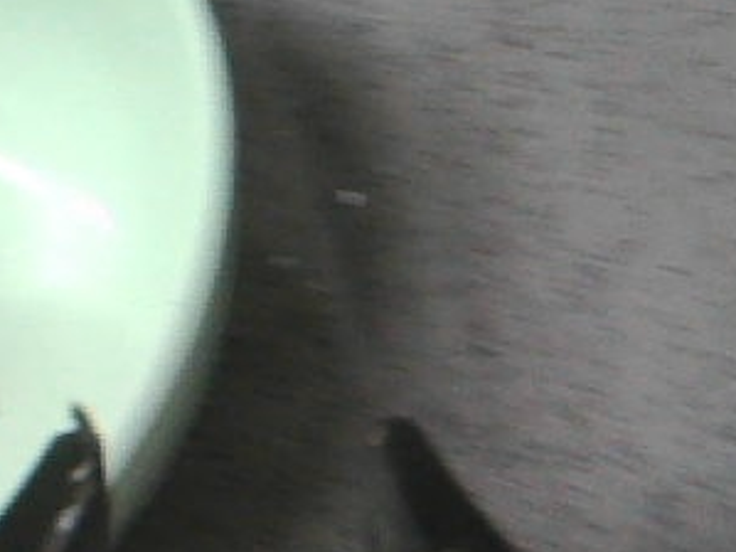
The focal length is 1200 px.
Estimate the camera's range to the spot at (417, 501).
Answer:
roughly 9.7 cm
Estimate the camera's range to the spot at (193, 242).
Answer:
roughly 20.3 cm
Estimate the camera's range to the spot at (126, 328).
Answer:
roughly 28.0 cm
